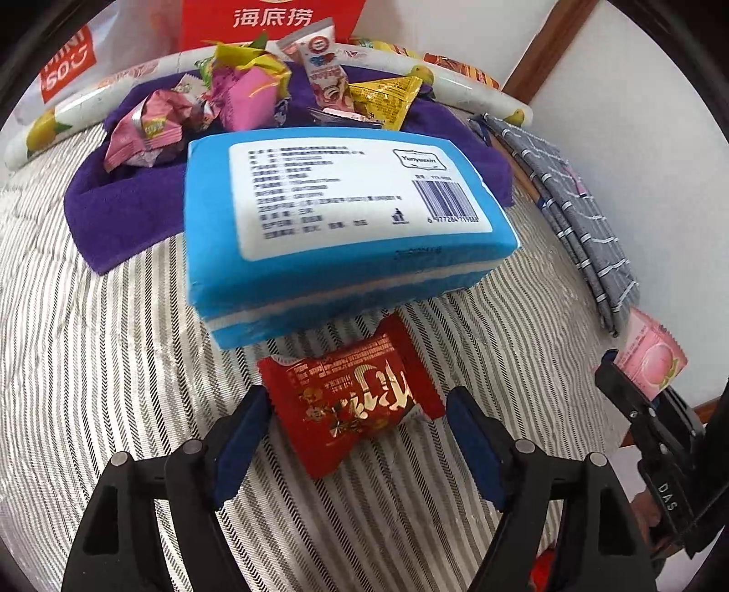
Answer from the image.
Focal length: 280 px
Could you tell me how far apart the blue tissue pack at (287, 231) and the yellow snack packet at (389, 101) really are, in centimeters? Looks like 20.6cm.
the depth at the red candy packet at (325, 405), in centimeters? Approximately 10.6cm.
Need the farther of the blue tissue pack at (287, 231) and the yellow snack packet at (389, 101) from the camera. The more distant is the yellow snack packet.
